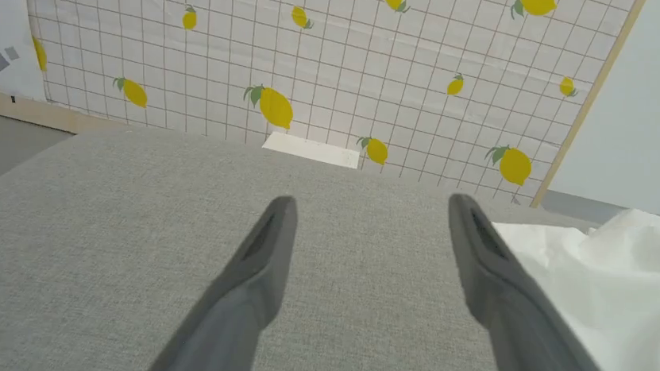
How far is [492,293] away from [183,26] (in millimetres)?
933

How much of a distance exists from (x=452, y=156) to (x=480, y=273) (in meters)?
0.882

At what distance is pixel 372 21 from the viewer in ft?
2.656

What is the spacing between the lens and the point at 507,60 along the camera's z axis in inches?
31.85

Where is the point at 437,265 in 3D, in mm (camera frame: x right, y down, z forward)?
(85, 64, 308)

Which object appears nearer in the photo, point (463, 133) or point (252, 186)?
point (252, 186)

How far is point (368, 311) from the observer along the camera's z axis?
0.844 feet

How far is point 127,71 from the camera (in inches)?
37.06

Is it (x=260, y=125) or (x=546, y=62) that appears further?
(x=260, y=125)

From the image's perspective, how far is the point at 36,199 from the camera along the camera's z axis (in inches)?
12.40

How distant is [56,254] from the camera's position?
268 millimetres

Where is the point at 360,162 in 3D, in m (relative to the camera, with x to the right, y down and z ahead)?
(0.075, -0.058, 0.973)

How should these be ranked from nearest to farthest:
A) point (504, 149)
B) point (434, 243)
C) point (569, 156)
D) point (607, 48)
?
point (434, 243) → point (607, 48) → point (504, 149) → point (569, 156)

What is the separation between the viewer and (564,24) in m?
0.757

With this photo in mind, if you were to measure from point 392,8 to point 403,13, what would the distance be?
0.023 m

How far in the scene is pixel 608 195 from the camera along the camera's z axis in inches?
44.56

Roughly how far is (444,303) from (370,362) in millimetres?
77
